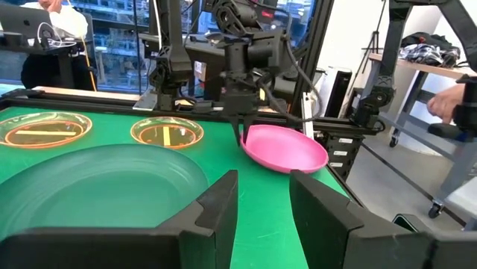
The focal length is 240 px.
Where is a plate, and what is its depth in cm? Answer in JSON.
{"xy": [283, 150], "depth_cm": 56.2}
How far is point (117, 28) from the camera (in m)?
2.85
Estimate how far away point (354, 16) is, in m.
2.77
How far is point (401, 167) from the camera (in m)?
2.26
